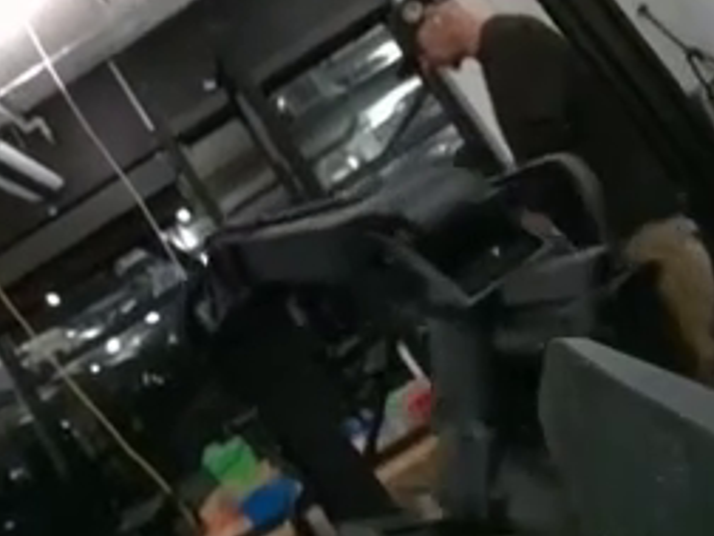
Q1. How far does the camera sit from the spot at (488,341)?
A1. 1.6 feet

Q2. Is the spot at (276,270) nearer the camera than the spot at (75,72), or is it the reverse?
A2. The spot at (276,270)

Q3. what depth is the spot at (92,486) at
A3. 15.4 feet

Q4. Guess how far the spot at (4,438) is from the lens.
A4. 15.4 feet

